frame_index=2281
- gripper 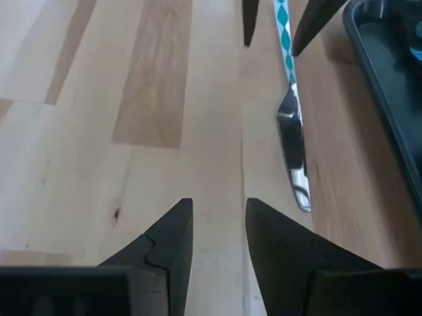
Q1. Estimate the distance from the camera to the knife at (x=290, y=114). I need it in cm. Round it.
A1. About 22 cm from the camera.

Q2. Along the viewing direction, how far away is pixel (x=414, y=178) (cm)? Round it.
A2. It's 19 cm away.

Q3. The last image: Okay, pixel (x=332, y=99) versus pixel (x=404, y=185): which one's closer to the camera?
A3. Pretty sure it's pixel (x=404, y=185).

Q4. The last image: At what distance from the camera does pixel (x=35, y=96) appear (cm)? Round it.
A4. Roughly 19 cm from the viewpoint.

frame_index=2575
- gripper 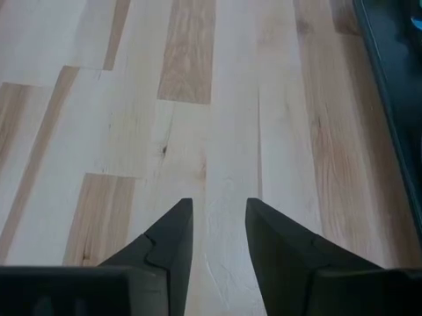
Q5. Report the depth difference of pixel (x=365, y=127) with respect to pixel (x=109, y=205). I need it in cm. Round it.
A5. Around 7 cm, I think.

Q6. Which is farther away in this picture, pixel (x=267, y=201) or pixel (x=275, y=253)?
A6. Pixel (x=267, y=201) lies farther out.

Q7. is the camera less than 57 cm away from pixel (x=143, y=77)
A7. yes

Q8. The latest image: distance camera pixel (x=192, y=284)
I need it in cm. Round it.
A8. It's 18 cm away.

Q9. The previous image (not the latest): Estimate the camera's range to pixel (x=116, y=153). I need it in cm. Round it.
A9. 18 cm, roughly.

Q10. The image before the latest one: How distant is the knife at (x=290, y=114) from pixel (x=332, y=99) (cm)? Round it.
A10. I'd say 5 cm.

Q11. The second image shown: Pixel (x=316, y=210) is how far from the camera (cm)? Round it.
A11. Somewhere near 22 cm.

